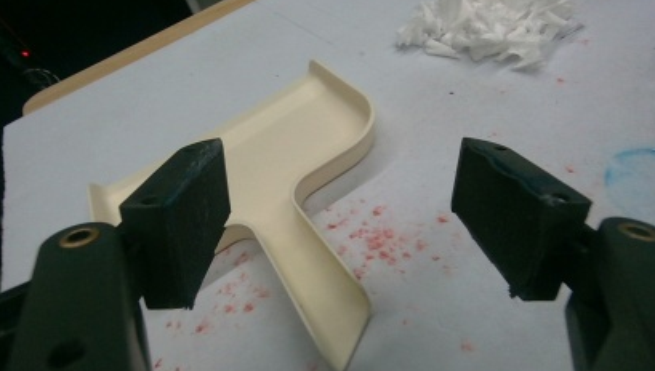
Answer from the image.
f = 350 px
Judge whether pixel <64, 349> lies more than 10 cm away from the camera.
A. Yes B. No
B
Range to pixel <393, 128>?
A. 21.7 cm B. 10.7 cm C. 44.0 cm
A
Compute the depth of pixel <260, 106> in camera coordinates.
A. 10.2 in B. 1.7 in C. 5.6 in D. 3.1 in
A
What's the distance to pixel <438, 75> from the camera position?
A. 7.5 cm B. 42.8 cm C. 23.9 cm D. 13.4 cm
C
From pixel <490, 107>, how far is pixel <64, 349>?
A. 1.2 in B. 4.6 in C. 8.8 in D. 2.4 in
C
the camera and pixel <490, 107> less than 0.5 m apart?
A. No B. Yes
B
